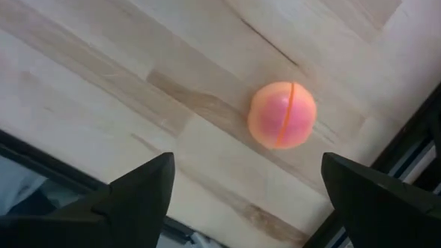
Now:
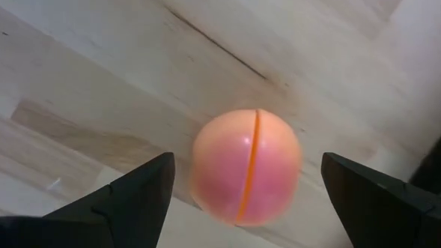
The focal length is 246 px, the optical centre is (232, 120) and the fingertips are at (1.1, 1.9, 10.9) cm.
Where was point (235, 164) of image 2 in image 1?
[279, 109]
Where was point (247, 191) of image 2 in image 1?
[285, 125]
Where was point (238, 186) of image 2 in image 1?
[280, 122]
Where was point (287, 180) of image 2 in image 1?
[306, 123]
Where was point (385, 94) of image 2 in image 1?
[376, 81]
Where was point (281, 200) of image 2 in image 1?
[301, 135]
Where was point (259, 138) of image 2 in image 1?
[293, 96]
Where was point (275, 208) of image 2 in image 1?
[299, 140]
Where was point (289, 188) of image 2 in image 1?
[308, 129]
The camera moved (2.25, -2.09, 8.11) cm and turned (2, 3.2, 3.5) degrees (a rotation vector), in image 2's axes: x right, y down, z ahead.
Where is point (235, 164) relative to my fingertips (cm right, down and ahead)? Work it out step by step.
In image 1: (279, 109)
Lens distortion: small
With the camera's turn undone = (279, 109) rotated by (-2, -3.2, -3.5) degrees = (264, 115)
Shift in y = 115 − 164 = -49 px
Pixels from centre = 115 − 120 = -5 px
Depth = (focal length × move down − pixels from centre × move ahead) / shift = (246 × (-2.09) − (-5) × 8.11) / (-49) = (-514.14 − (-40.55)) / (-49) = -473.59 / (-49) = 9.7 cm
Right of the camera = (x − centre x) × depth / focal length = (235 − 232) × 9.7 / 246 = 0.1 cm
Down from the camera = (y − centre y) × depth / focal length = (164 − 120) × 9.7 / 246 = 1.7 cm
Offset = (right, down, depth) − fingertips = (0.1, 1.7, 9.7) − (1.1, 1.9, 10.9) = (-1.0, -0.2, -1.2) cm
Would closing now pinch that exact spot? yes
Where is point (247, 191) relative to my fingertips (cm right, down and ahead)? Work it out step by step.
In image 1: (285, 125)
Lens distortion: small
With the camera's turn undone = (285, 125) rotated by (-2, -3.2, -3.5) degrees = (271, 131)
Shift in y = 131 − 191 = -60 px
Pixels from centre = 131 − 120 = 11 px
Depth = (focal length × move down − pixels from centre × move ahead) / shift = (246 × (-2.09) − 11 × 8.11) / (-60) = (-514.14 − 89.21) / (-60) = -603.35 / (-60) = 10.1 cm
Right of the camera = (x − centre x) × depth / focal length = (247 − 232) × 10.1 / 246 = 0.6 cm
Down from the camera = (y − centre y) × depth / focal length = (191 − 120) × 10.1 / 246 = 2.9 cm
Offset = (right, down, depth) − fingertips = (0.6, 2.9, 10.1) − (1.1, 1.9, 10.9) = (-0.5, 1.0, -0.8) cm
Would closing now pinch that exact spot? yes
